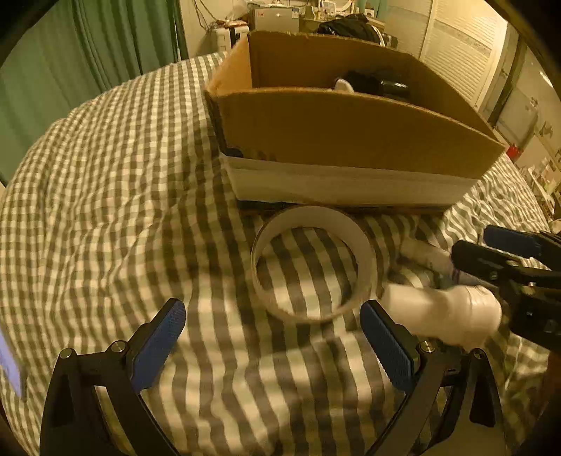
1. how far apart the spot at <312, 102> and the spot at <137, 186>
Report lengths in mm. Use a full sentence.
The Euclidean distance from the spot at <312, 102> to the spot at <137, 186> measures 194 mm.
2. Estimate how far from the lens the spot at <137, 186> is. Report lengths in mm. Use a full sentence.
The depth of the spot at <137, 186> is 187 mm.
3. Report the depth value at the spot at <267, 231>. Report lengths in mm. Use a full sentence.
The camera is separated from the spot at <267, 231> by 155 mm.
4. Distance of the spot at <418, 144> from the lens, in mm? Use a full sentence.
The picture puts the spot at <418, 144> at a depth of 106 mm.
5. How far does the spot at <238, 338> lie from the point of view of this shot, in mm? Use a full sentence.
The camera is separated from the spot at <238, 338> by 129 mm.
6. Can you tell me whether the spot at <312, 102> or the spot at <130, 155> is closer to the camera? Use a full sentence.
Looking at the spot at <312, 102> and the spot at <130, 155>, the camera sits closer to the spot at <312, 102>.
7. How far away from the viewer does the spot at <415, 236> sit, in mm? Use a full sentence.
The camera sees the spot at <415, 236> at a depth of 170 mm.
